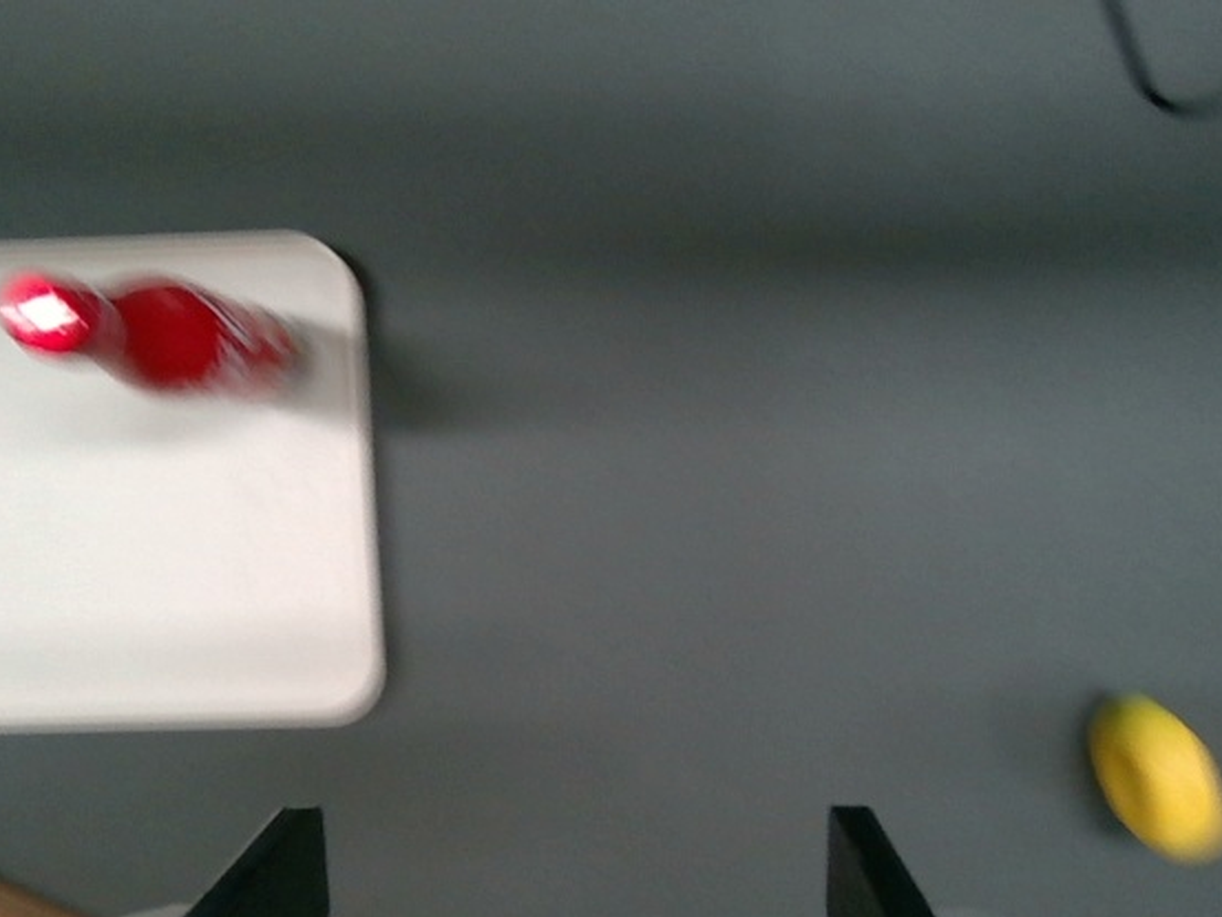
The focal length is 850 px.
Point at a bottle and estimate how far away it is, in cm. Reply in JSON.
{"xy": [160, 332], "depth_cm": 34.0}
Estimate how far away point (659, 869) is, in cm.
50.2
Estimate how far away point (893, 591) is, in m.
0.484
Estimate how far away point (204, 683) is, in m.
0.490
